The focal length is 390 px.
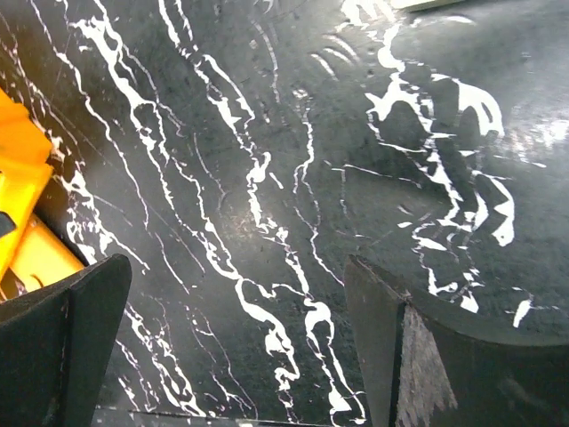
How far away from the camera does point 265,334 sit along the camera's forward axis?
27.9cm

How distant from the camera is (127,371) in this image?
1.244 ft

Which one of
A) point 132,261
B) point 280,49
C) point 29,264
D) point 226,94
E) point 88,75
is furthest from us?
point 29,264

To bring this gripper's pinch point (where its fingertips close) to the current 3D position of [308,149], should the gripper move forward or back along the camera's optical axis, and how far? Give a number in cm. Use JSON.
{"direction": "forward", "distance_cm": 6.2}

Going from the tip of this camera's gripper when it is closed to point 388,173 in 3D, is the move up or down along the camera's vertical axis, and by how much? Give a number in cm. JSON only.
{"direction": "up", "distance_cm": 3.9}

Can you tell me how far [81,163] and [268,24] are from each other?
183 mm

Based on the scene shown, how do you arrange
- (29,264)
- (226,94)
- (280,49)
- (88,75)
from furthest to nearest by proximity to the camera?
1. (29,264)
2. (88,75)
3. (226,94)
4. (280,49)

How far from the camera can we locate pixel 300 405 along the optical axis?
0.968 ft

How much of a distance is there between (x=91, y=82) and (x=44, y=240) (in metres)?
0.16

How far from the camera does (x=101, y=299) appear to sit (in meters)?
0.12

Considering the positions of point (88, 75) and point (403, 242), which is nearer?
point (403, 242)

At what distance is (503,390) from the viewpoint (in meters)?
0.06

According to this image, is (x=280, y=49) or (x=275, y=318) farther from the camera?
(x=275, y=318)

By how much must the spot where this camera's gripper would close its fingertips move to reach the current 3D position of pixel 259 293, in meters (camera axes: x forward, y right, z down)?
(0.118, 0.002, 0.036)

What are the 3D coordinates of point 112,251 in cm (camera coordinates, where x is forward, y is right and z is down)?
(31.1, -14.4, 3.2)

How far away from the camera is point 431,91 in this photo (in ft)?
0.58

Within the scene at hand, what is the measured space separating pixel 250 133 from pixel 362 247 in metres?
0.09

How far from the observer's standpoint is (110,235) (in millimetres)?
304

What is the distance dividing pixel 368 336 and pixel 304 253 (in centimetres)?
11.9

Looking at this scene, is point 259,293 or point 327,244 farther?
point 259,293

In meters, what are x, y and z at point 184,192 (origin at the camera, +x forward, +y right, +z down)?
(0.256, -0.068, -0.014)

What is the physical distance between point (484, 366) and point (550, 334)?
17.4 centimetres

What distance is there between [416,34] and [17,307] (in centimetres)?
17.8

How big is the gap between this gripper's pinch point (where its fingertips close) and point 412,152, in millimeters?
104

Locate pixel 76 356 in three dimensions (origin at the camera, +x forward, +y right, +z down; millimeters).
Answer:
(100, -57, 39)

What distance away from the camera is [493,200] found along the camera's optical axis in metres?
0.19

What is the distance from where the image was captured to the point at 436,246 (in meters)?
0.20
